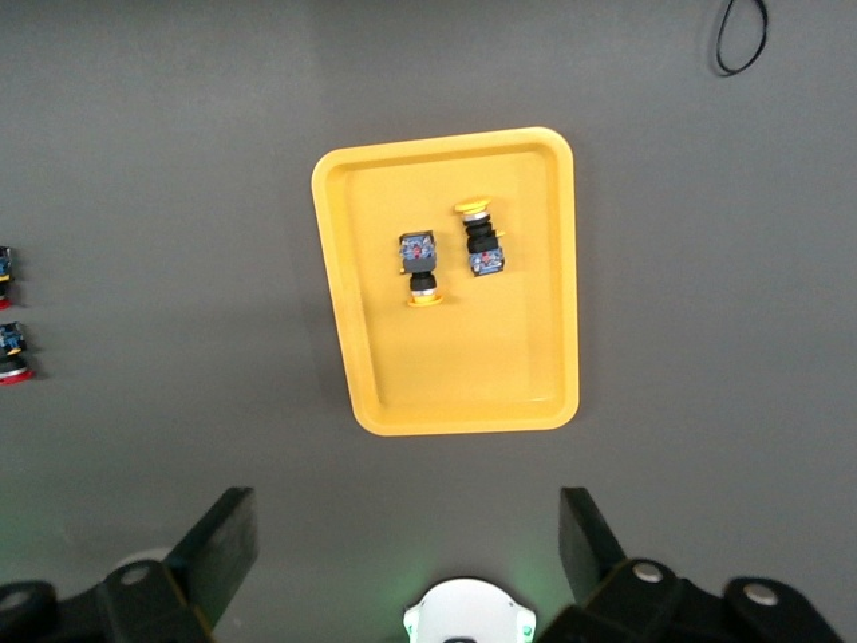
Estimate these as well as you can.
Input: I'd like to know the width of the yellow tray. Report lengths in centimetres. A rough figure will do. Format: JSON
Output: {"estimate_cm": 26}
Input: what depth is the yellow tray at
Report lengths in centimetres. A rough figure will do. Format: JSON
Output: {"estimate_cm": 62}
